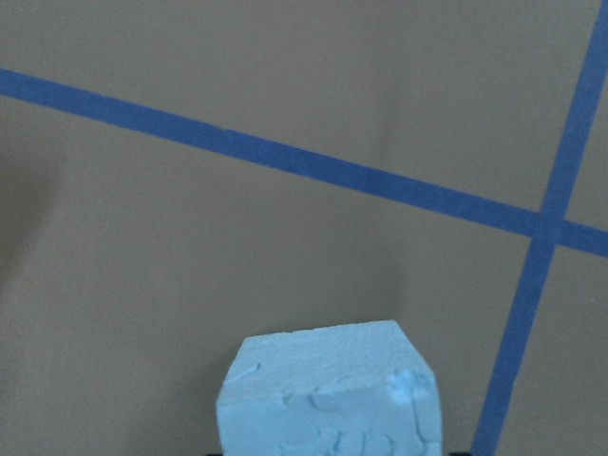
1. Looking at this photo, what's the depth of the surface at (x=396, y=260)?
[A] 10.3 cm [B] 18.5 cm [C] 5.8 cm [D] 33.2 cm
B
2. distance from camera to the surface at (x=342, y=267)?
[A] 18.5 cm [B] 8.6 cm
A
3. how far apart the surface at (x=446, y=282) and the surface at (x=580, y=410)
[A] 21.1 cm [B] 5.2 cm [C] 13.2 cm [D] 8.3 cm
D
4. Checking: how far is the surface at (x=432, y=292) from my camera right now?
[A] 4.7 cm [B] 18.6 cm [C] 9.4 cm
B
